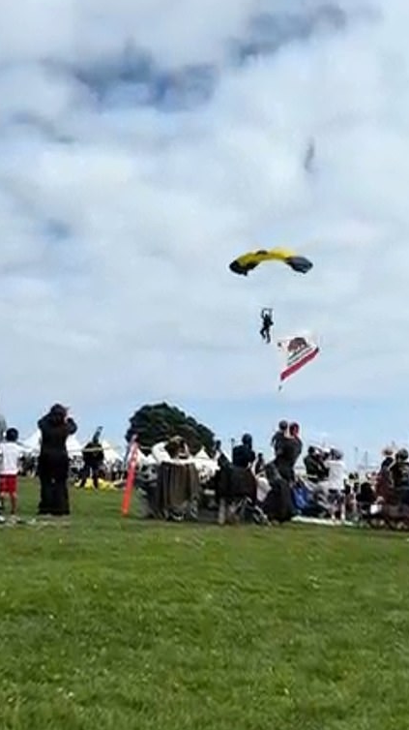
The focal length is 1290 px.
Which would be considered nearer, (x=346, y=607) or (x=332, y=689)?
(x=332, y=689)

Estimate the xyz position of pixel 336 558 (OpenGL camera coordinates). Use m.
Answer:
(1.71, -2.49, -16.69)

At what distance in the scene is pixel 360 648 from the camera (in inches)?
453

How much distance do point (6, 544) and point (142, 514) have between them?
7923mm

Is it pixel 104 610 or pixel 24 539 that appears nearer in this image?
pixel 104 610

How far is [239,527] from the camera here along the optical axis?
21.4 metres

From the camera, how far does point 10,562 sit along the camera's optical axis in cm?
1353

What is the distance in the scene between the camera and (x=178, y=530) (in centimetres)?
1930

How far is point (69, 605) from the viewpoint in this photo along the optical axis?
11.3 metres

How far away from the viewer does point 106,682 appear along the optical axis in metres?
9.54

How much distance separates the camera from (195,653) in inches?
417

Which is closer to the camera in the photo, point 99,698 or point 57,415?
point 99,698

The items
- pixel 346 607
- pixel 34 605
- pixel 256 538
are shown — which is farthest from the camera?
pixel 256 538

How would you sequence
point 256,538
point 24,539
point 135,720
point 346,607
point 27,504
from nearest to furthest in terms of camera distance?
point 135,720 → point 346,607 → point 24,539 → point 256,538 → point 27,504

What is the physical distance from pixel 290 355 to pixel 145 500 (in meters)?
7.55

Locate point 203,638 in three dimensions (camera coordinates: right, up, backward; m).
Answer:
(-0.01, -2.34, -11.10)

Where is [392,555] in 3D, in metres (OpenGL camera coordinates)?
(2.57, -2.60, -17.65)

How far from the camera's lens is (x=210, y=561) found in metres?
14.7

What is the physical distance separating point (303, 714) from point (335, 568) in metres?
6.16

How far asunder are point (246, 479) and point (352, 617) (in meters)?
9.82

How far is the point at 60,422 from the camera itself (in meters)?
20.0

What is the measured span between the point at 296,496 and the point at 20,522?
30.8ft

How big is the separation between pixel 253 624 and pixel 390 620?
5.68 feet
